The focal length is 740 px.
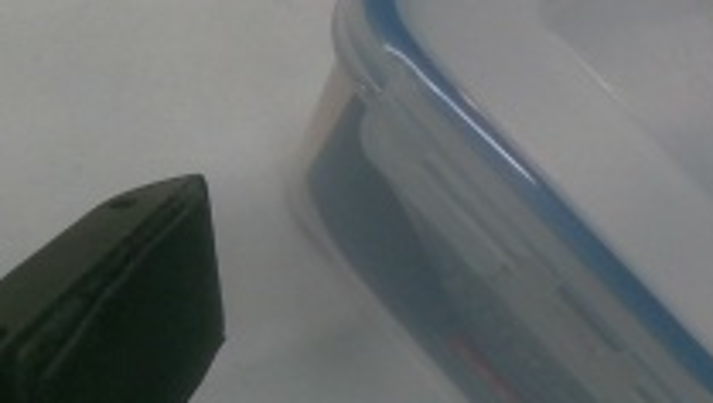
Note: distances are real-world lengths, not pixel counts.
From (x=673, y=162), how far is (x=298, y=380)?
0.085 m

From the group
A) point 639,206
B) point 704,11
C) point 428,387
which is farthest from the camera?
point 428,387

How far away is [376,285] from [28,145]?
7.5 cm

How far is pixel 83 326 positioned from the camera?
70 millimetres

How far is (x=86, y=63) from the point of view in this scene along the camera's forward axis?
0.167 metres

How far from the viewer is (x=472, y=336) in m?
0.164

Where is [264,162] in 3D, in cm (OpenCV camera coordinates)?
(-2.0, -0.9, 16.9)

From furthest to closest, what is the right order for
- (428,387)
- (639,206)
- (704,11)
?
(428,387), (704,11), (639,206)

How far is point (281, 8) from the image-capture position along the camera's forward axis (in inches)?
7.38

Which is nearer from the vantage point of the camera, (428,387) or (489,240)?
(489,240)

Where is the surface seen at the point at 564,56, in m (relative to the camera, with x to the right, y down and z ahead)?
(0.034, -0.023, 0.115)

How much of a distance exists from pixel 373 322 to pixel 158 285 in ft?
0.278

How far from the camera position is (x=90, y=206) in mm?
155

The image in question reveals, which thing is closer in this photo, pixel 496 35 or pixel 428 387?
pixel 496 35

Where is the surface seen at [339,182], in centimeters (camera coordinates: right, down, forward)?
(-0.3, -0.4, 17.2)

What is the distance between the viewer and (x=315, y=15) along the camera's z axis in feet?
0.622

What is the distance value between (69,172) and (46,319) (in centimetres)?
9.6

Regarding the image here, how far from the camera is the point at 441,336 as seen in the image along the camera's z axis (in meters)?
0.165

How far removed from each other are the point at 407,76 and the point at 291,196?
69 millimetres

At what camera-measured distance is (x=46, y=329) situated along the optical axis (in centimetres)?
6.6

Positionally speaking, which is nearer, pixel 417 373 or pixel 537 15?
pixel 537 15

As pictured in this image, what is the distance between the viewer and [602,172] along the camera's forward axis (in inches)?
4.25

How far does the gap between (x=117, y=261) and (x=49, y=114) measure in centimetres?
9.5
